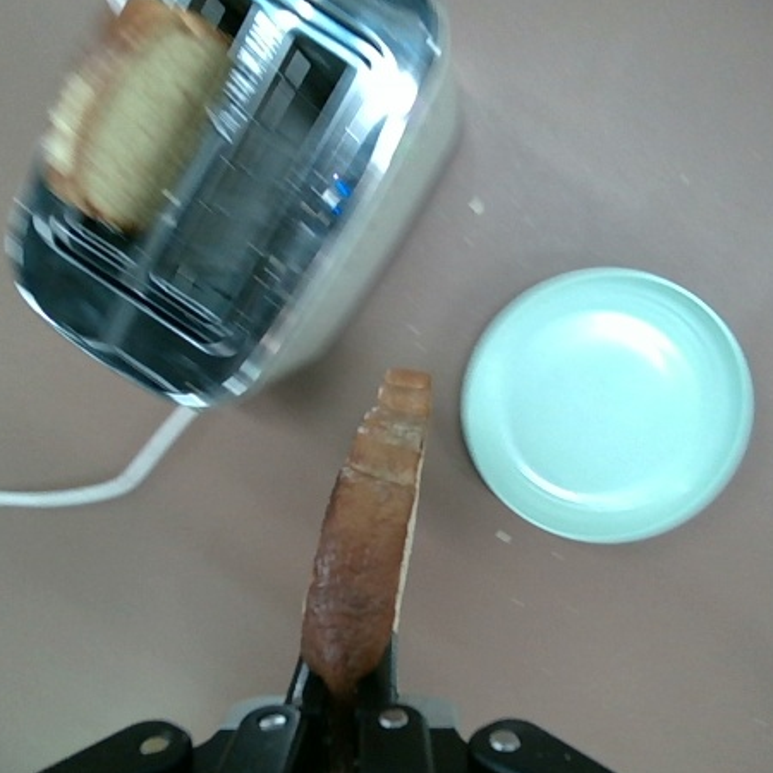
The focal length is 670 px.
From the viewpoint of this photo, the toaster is 0.308 meters away.
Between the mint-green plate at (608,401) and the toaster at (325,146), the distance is 0.286 meters.
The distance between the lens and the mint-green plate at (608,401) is 0.488 meters.
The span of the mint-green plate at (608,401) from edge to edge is 0.200 meters.
